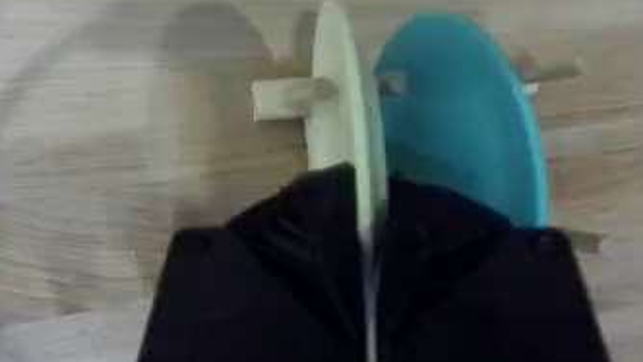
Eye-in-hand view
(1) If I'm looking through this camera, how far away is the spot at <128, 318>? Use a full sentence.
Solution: The picture puts the spot at <128, 318> at a depth of 28.6 centimetres.
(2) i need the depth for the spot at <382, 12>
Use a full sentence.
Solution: The spot at <382, 12> sits 30.6 centimetres from the camera.
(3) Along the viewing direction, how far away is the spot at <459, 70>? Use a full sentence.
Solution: The distance between the lens and the spot at <459, 70> is 22.1 centimetres.
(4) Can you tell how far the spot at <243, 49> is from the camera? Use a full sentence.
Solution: The estimated depth of the spot at <243, 49> from the camera is 29.2 centimetres.
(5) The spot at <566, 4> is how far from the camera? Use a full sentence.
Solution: The spot at <566, 4> is at a depth of 32.8 centimetres.
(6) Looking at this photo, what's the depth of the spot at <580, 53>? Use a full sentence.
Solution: In this image, the depth of the spot at <580, 53> is roughly 33.0 centimetres.
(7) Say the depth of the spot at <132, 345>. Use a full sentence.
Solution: The camera sees the spot at <132, 345> at a depth of 28.7 centimetres.
